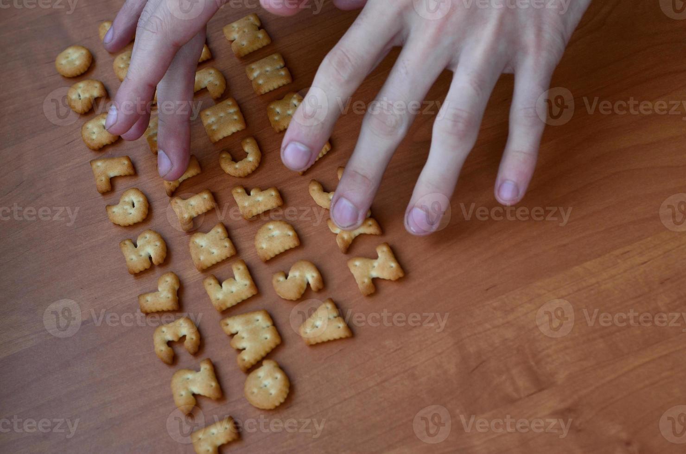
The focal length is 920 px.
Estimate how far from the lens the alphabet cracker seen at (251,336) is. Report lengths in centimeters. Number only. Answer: 40.5
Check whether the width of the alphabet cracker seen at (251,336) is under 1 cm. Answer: No.
